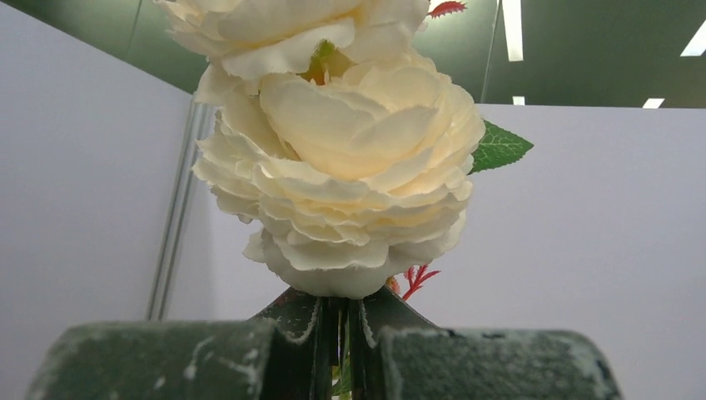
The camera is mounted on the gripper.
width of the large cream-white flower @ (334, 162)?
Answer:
0.066 m.
